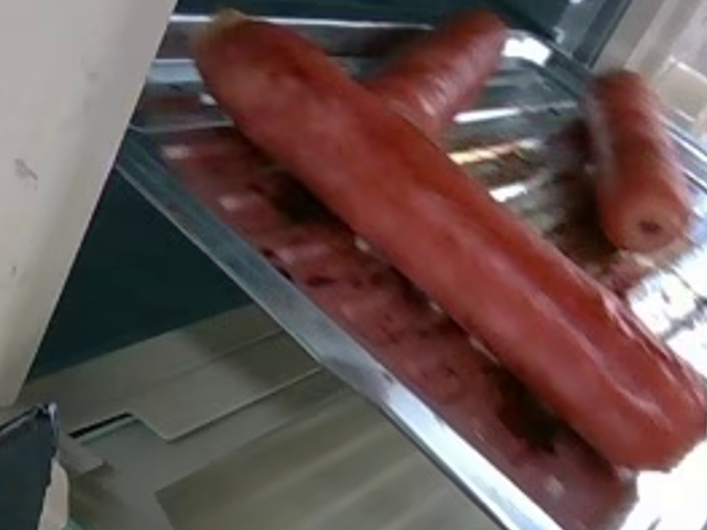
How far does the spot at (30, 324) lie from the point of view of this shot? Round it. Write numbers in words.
fourteen centimetres
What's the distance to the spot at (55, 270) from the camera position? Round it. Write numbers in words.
fourteen centimetres
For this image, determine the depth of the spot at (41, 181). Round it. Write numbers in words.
thirteen centimetres
